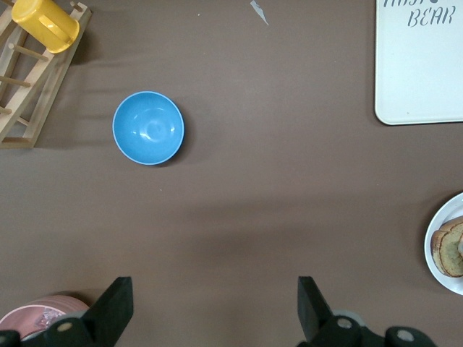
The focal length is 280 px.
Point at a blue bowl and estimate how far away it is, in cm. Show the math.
Position in the image: (148, 126)
Edges: (148, 91), (148, 164)
Span in the image = 164 − 91 = 73 px
Physical span ≈ 13.6 cm
Depth = focal length × physical span ÷ span in the image = 280 × 13.6 ÷ 73 = 52.2 cm
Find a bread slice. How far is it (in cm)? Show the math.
Position in the image: (447, 258)
Edges: (447, 223), (447, 275)
Span in the image = 275 − 223 = 52 px
Physical span ≈ 10.0 cm
Depth = focal length × physical span ÷ span in the image = 280 × 10.0 ÷ 52 = 53.8 cm
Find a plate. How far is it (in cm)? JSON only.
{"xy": [452, 209], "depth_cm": 54.1}
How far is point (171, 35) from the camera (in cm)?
54.3
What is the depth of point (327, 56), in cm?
53.4
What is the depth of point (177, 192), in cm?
58.1
